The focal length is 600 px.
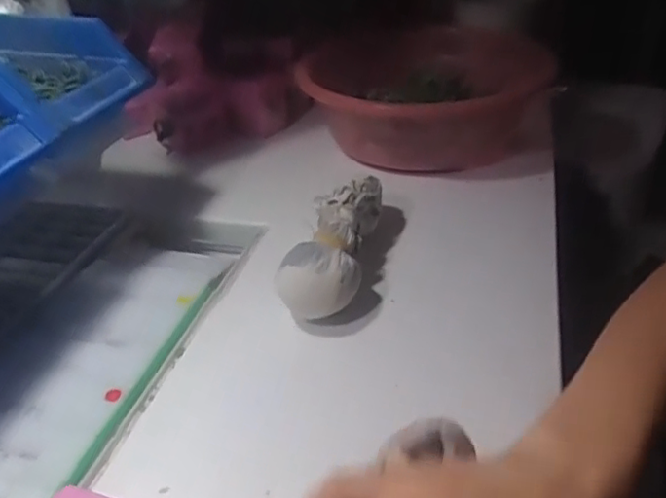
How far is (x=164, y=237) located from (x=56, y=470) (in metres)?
0.28

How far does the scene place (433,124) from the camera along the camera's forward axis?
1.813 ft

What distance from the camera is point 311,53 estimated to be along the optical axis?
3.267ft

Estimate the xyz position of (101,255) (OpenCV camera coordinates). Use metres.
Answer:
(-0.203, 0.006, 0.531)

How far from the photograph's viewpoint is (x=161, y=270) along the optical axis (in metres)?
0.50

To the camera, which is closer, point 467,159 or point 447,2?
point 467,159

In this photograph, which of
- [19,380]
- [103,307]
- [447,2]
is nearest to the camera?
[19,380]

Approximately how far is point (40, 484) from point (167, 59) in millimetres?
582

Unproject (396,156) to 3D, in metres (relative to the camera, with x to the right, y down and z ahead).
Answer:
(0.063, -0.092, 0.599)

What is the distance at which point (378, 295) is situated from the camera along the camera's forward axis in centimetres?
46.8

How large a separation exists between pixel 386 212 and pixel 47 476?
13.58 inches

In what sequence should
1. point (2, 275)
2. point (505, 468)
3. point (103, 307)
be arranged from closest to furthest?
point (505, 468) < point (103, 307) < point (2, 275)

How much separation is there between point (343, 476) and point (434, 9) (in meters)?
0.64

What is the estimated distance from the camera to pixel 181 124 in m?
0.73

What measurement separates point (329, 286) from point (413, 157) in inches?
8.84

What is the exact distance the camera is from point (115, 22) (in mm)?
775

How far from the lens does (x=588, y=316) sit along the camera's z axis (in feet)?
3.00

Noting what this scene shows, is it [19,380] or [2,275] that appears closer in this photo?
[19,380]

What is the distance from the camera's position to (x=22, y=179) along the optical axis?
0.43m

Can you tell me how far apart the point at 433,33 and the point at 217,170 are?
11.83 inches

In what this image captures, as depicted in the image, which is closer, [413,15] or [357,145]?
[357,145]

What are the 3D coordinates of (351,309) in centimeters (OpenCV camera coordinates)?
(1.4, 4.6, 45.4)

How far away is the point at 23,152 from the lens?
391 millimetres
